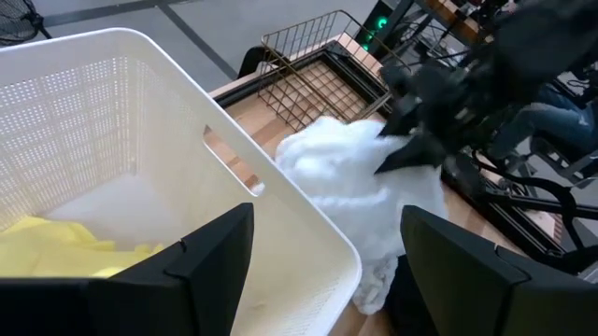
the white garment at (329, 158) left or right of hand	right
EE vertical move in image to aim at the yellow cloth at (49, 248)	down
gripper lateral delta to the yellow cloth at (49, 248)	26.3 centimetres left
the white garment at (329, 158) forward separation from fingertips along the approach axis	25.2 centimetres
gripper approach distance the yellow cloth at (49, 248)	15.7 centimetres
